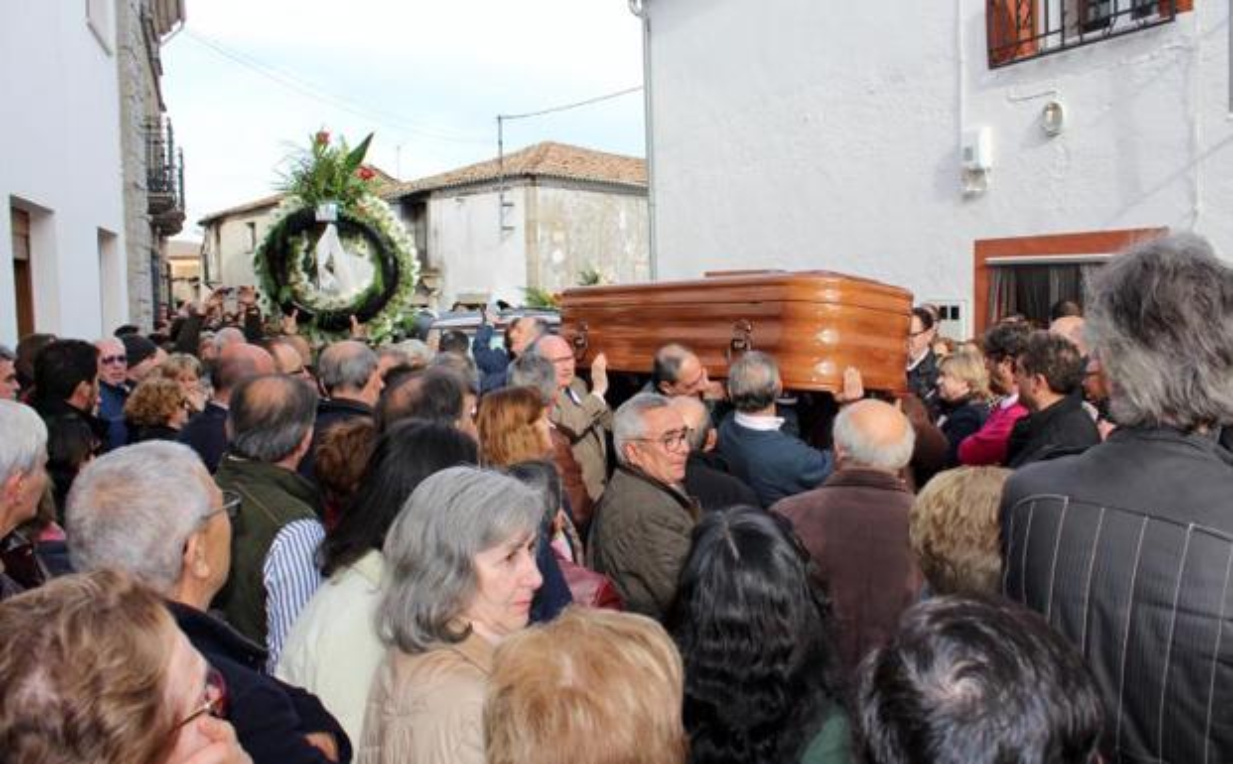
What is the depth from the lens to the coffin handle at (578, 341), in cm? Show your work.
Edges: (570, 320), (582, 360)
Real span across the line of sight ≈ 26.3 cm
Span in the image = √((582 − 570)² + (360 − 320)²) = 42 px
Focal length ≈ 1040 px
Depth = focal length × real span ÷ span in the image = 1040 × 26.3 ÷ 42 = 651.2 cm
